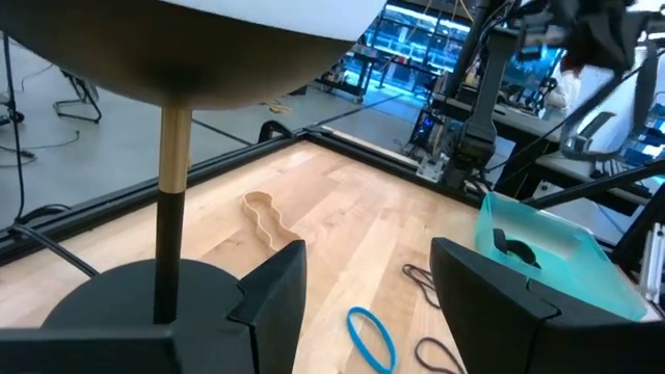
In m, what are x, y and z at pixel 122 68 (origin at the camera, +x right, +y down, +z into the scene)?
(-0.072, -0.041, 0.112)

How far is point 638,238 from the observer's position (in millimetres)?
640

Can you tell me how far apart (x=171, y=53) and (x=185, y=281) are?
238mm

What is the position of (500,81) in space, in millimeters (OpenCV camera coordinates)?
(356, -236, 722)

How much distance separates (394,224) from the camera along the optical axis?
0.554m

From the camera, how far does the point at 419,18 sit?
14.919 ft

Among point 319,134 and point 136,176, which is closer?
point 319,134

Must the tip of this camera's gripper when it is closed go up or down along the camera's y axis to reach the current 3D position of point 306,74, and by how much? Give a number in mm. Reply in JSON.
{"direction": "up", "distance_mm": 68}

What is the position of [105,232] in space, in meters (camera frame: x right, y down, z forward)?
(-0.244, 0.044, 0.355)

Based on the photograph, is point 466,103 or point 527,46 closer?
point 527,46

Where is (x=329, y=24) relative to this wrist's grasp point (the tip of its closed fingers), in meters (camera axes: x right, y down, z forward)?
(-0.012, -0.081, 0.014)

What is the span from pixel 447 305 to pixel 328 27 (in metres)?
0.103

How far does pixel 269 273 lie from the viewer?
8.0 centimetres

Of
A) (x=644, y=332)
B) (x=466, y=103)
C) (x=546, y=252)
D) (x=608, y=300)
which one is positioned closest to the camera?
(x=644, y=332)

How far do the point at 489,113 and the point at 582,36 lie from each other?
1.016 ft

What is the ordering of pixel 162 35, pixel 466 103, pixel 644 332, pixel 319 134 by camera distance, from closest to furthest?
pixel 644 332, pixel 162 35, pixel 319 134, pixel 466 103

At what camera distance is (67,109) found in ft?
8.586

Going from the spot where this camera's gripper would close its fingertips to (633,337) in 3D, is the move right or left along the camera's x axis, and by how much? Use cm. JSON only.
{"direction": "right", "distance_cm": 2.7}

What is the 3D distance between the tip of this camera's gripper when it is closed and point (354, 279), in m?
0.307

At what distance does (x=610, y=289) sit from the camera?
449 mm

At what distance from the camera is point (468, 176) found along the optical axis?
742 mm

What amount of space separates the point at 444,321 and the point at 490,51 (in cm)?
61.6

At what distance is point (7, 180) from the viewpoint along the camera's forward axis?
1.699 metres

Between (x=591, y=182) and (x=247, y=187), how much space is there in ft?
2.160

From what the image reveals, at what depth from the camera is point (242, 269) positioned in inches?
14.37

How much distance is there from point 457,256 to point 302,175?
55.0 cm

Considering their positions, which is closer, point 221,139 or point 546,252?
point 546,252
